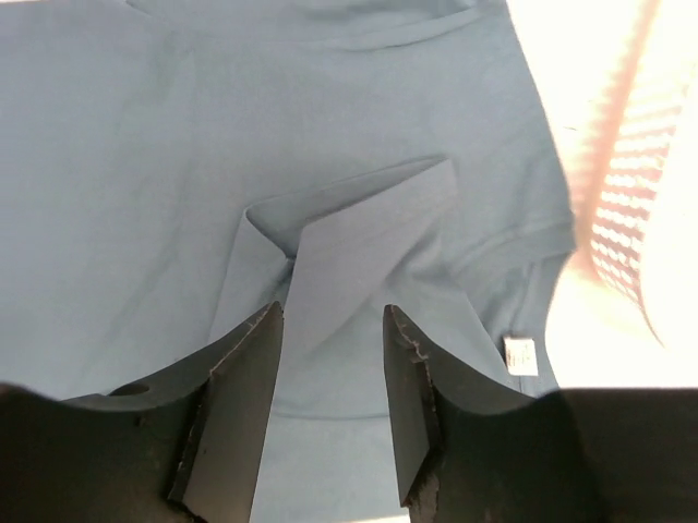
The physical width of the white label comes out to 23 mm.
